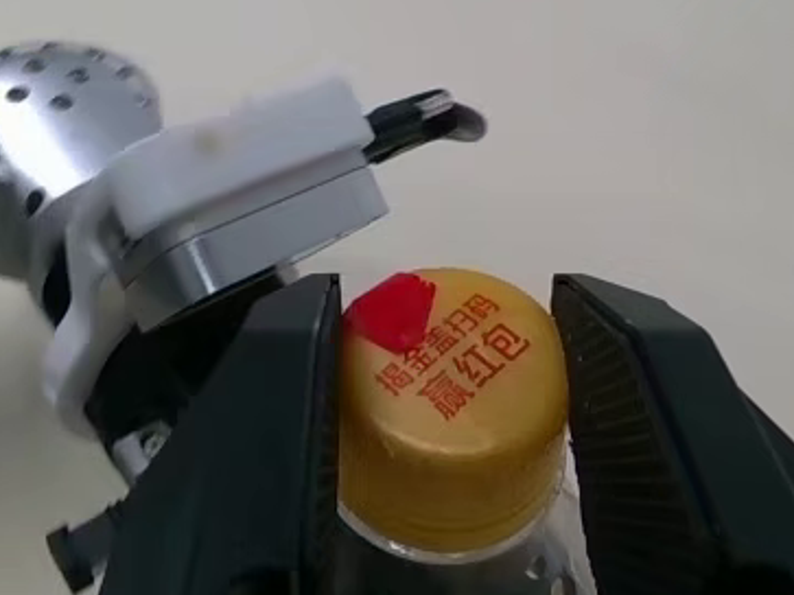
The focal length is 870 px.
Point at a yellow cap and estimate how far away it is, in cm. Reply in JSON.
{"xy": [453, 418], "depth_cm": 8.6}
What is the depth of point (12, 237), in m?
0.224
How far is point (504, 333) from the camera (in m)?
0.094
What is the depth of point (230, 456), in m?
0.067
